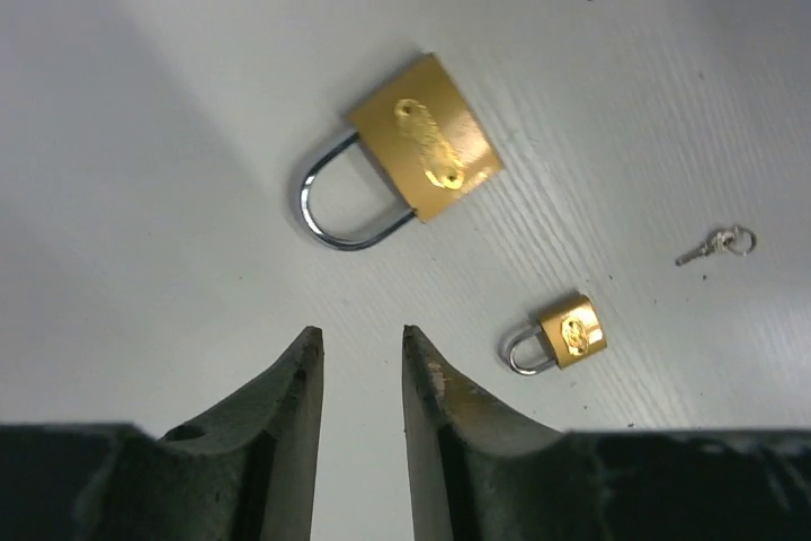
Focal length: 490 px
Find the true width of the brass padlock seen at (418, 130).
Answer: 6.4cm, roughly.
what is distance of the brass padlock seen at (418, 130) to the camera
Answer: I'd say 23.3cm.
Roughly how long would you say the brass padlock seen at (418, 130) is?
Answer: About 10.0cm.
